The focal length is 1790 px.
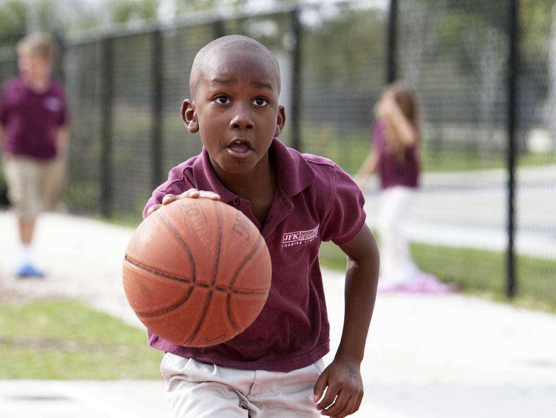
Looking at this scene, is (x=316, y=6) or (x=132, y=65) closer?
(x=316, y=6)

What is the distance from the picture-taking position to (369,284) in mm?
6422

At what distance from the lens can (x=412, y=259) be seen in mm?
20937

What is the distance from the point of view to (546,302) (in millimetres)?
16109

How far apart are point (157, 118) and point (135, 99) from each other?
1799mm

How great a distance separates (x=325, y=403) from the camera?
239 inches

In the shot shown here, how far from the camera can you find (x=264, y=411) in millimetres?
6094

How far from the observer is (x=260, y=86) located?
18.0 feet

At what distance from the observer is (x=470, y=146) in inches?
698

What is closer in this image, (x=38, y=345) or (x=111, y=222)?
(x=38, y=345)

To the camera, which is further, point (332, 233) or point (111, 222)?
point (111, 222)

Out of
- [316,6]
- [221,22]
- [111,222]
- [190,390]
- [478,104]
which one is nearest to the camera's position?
[190,390]

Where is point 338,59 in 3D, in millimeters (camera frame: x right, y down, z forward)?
(713, -1759, 20984)

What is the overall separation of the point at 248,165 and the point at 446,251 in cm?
1542

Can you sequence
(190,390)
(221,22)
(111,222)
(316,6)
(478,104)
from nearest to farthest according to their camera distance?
1. (190,390)
2. (478,104)
3. (316,6)
4. (221,22)
5. (111,222)

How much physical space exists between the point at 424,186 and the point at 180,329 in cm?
1442

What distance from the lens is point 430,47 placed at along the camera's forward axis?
726 inches

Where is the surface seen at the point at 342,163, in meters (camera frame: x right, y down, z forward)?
(0.76, -0.54, 21.20)

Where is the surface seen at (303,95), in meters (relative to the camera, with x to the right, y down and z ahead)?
(0.32, -1.39, 21.89)

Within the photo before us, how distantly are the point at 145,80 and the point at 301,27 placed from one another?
26.2ft

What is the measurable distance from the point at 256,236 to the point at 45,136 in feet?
48.4

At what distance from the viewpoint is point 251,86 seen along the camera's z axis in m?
5.48

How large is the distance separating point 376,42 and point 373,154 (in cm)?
147
